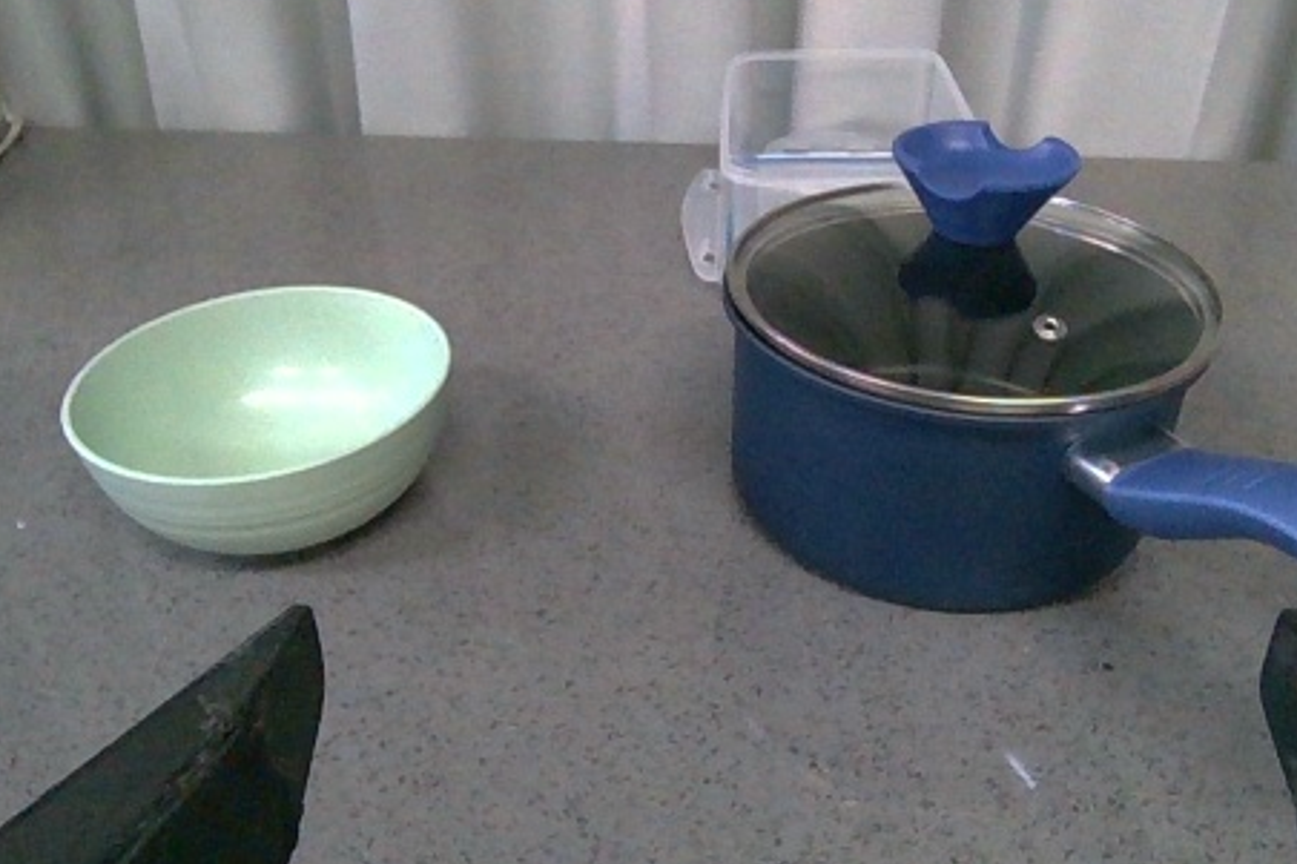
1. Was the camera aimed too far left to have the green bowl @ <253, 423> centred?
No
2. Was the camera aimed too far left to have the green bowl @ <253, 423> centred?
No
